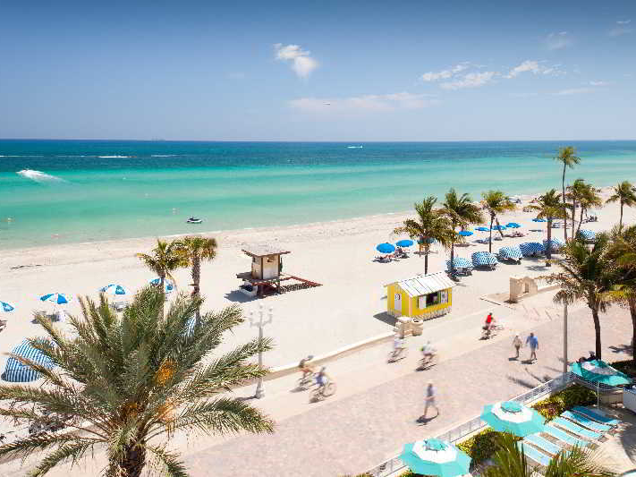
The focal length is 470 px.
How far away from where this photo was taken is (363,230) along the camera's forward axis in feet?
158

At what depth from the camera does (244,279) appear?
26.5 metres

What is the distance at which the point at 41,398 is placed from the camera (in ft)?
26.0

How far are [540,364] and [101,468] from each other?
1383cm

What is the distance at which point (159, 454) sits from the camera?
745 centimetres

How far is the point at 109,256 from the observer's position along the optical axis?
120 ft

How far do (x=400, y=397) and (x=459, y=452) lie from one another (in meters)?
4.27

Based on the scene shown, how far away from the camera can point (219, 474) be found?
10680mm

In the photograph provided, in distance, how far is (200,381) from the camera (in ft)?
29.4

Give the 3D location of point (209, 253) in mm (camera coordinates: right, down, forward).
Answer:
(-4780, 674, 20958)

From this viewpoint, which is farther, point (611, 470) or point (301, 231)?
point (301, 231)

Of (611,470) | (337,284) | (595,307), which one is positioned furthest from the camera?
(337,284)

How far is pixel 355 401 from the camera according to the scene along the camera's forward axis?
13989 mm

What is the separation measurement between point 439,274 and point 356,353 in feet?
24.6

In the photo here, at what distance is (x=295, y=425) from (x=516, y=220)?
4831 cm

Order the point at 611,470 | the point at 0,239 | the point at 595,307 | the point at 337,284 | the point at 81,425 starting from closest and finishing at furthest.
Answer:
the point at 611,470 → the point at 81,425 → the point at 595,307 → the point at 337,284 → the point at 0,239

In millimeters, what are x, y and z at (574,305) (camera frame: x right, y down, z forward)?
(12273, 3208, 22481)

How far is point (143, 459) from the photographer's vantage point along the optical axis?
8.73 m

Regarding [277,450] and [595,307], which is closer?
[277,450]

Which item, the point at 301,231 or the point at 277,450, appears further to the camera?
the point at 301,231

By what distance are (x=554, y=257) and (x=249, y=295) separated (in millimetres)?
22675

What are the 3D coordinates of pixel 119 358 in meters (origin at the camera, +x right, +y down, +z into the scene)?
(-3.60, 2.17, 8.62)

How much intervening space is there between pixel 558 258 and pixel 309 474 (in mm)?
30103
